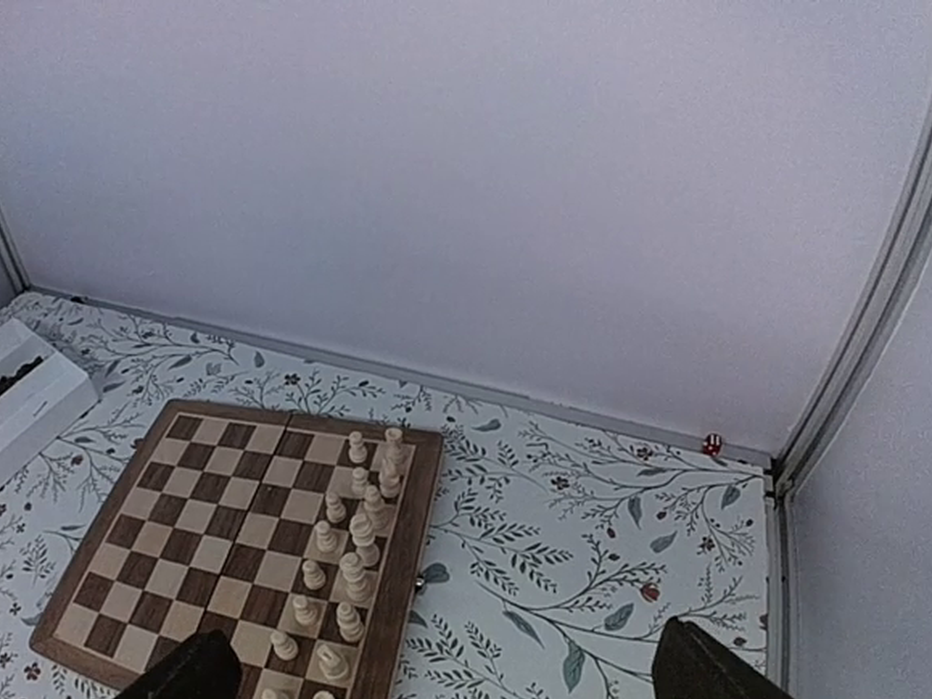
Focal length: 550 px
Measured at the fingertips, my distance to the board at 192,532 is 14.7 in.
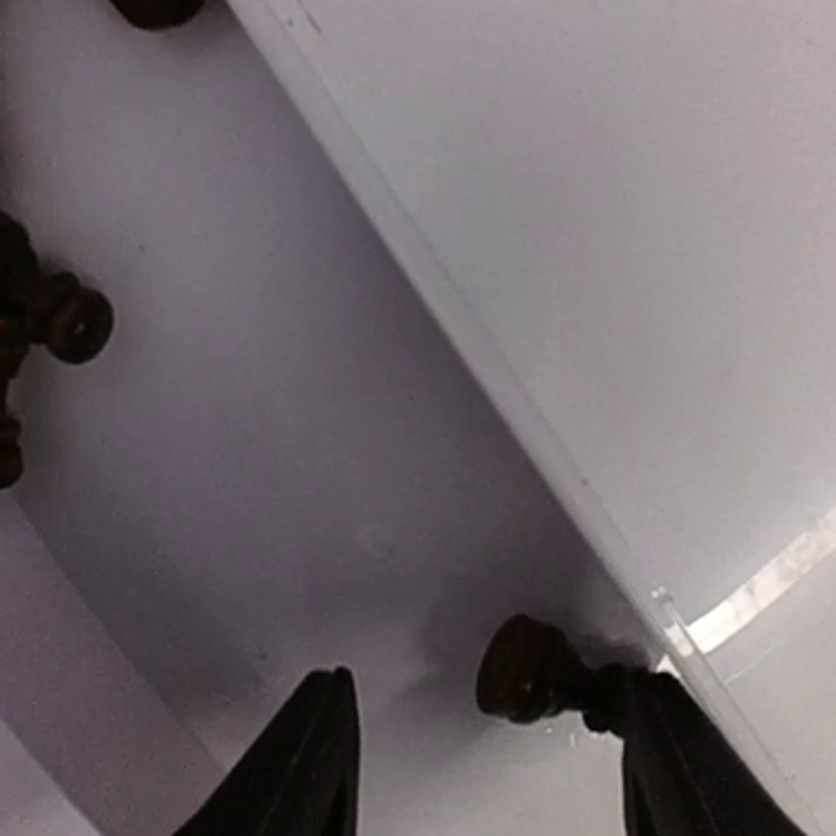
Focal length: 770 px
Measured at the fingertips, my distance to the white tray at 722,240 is 2.8 in.
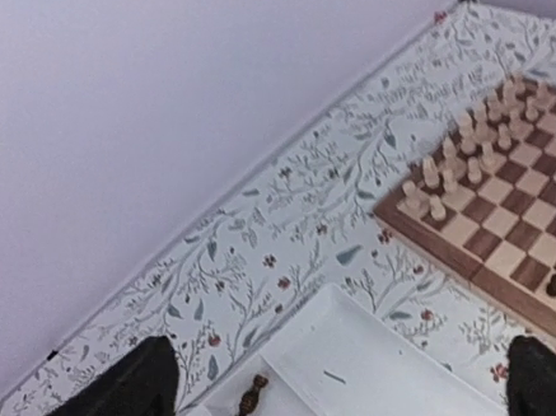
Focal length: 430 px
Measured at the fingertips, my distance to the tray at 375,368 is 12.6 in.
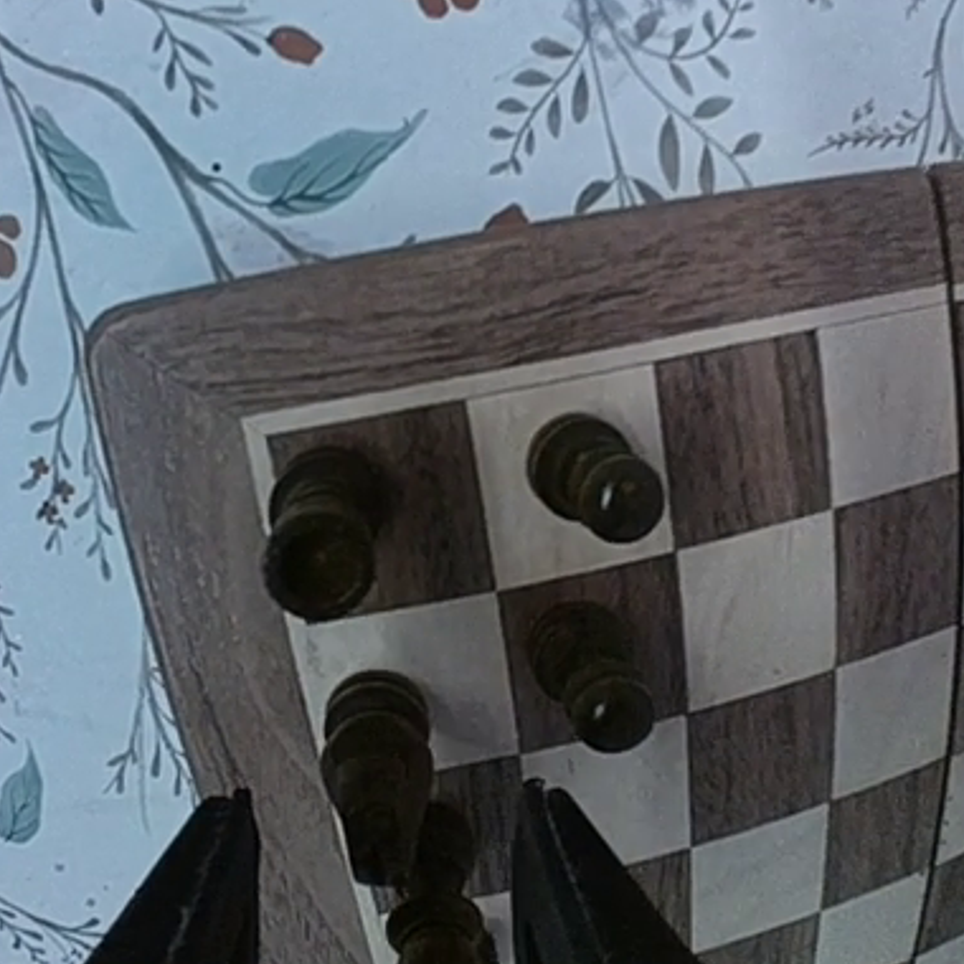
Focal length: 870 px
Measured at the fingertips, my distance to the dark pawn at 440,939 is 1.3 in.
